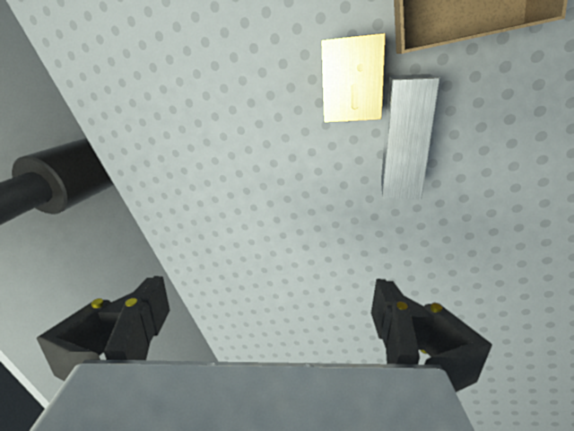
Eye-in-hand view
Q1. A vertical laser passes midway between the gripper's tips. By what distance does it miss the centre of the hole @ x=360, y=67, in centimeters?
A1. 10.5

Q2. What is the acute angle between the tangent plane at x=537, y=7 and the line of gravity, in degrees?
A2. 0

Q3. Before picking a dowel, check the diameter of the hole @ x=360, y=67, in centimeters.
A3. 0.6

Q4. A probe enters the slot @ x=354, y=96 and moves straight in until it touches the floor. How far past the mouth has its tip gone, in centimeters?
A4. 0.5

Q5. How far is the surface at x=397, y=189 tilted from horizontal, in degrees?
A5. 0

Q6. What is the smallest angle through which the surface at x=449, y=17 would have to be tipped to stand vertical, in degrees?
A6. 90

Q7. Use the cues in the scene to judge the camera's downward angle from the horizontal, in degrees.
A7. 60

